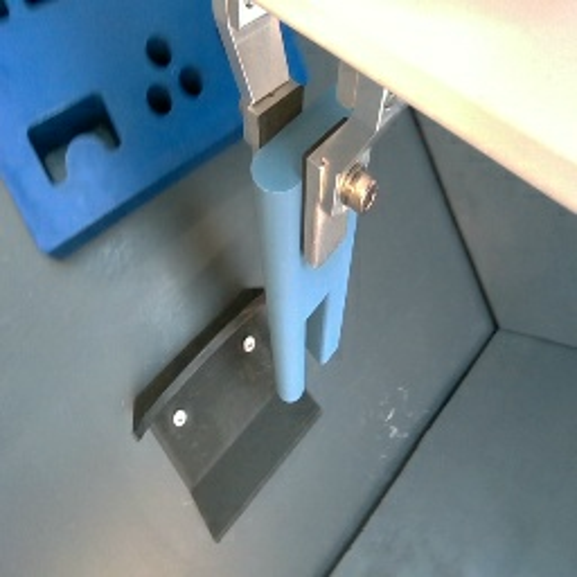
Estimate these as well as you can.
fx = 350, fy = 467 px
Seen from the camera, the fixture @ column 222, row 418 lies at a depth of 12.3 inches.
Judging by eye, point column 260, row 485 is 11.6 inches from the camera.
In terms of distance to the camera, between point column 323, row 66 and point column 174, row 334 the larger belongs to point column 323, row 66.
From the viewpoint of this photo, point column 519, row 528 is 13.7 inches away.
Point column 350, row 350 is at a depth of 14.6 inches.
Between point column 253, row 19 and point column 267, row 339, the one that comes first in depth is point column 253, row 19.
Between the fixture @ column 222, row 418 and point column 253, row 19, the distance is 10.1 inches.
